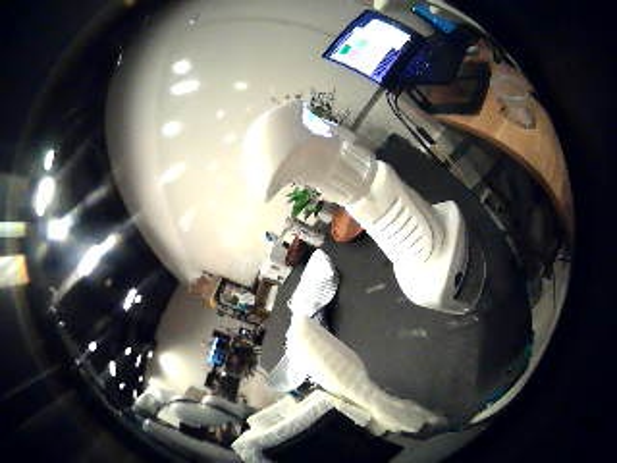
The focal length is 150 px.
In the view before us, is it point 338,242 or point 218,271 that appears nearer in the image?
point 338,242

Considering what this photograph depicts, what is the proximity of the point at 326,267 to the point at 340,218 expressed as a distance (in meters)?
0.188

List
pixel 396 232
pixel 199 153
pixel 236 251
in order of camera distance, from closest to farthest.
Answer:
1. pixel 396 232
2. pixel 199 153
3. pixel 236 251

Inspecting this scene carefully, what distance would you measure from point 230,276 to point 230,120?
2081 millimetres

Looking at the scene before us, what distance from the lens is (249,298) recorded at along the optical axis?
1.475m

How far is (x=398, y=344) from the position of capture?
175mm

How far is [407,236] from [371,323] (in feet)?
0.882

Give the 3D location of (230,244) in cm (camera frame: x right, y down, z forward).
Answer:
(-82.0, 16.7, 145.6)

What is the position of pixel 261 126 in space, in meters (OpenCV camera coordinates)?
(-0.020, -0.045, 0.055)

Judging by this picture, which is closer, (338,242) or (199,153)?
(338,242)

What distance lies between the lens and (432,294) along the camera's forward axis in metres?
0.077

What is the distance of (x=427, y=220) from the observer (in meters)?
0.071

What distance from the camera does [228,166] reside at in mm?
874

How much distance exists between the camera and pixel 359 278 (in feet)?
1.171

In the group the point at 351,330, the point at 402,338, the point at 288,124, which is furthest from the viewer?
the point at 351,330

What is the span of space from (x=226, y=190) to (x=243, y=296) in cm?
114.1

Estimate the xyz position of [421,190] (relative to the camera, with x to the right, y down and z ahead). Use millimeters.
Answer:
(264, -89, 282)

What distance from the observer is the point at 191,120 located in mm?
636

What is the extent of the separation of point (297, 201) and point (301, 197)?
0.094ft

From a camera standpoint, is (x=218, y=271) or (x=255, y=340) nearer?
(x=218, y=271)

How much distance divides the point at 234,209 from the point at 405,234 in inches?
49.25

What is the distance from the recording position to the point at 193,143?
754 mm

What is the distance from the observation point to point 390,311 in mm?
228
